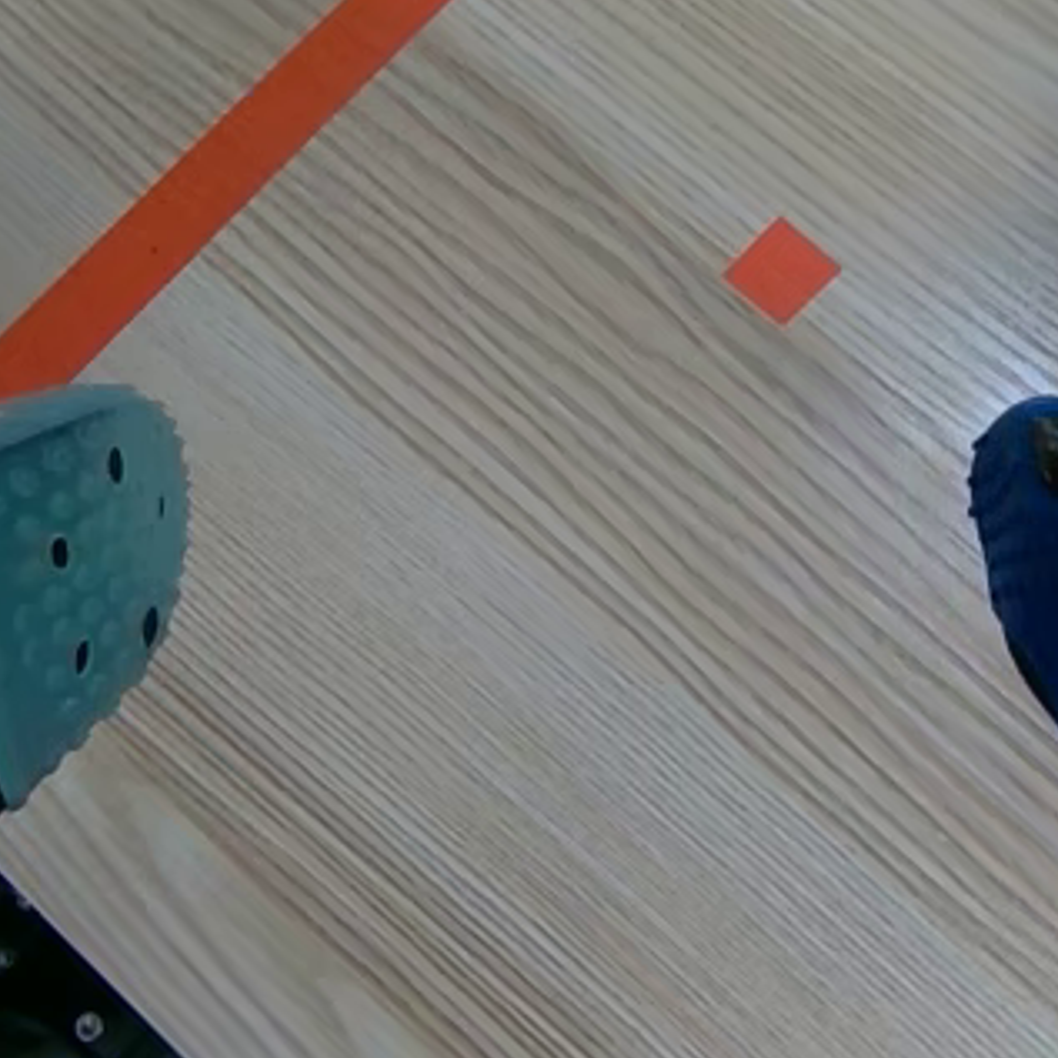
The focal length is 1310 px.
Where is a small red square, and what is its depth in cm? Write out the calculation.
Location: (782, 268)
Opposite edges: (751, 242), (810, 301)
Span in the image = √((810 - 751)² + (301 - 242)²) = 83 px
Real span ≈ 2.0 cm
Depth = focal length · real span / span in the image = 1310 · 2.0 / 83 = 31.6 cm
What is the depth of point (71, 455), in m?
0.108
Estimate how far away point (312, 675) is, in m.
0.287
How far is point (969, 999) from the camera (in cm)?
27.5
